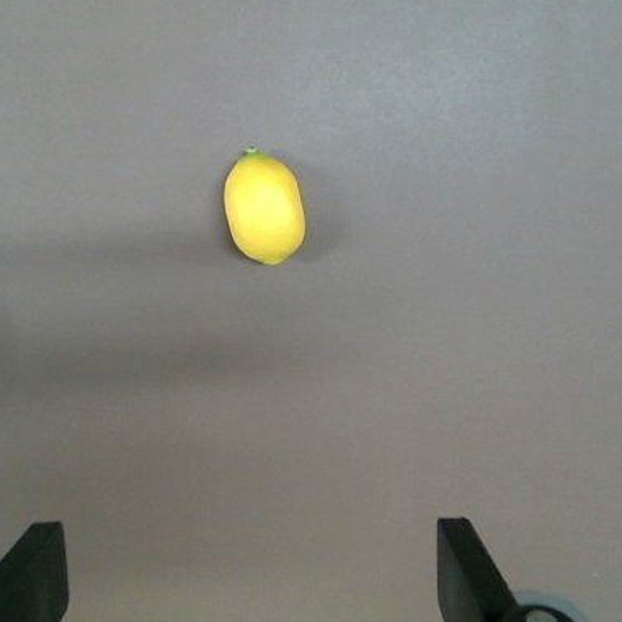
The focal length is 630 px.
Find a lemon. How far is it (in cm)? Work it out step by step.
Location: (263, 196)
Endpoints: (249, 149), (277, 263)
Span in the image = √((277 - 249)² + (263 - 149)²) = 117 px
Actual span ≈ 9.1 cm
Depth = focal length × actual span / span in the image = 630 × 9.1 / 117 = 49.0 cm
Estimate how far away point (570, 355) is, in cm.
55.6
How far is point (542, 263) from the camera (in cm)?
53.8
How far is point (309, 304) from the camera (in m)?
0.55
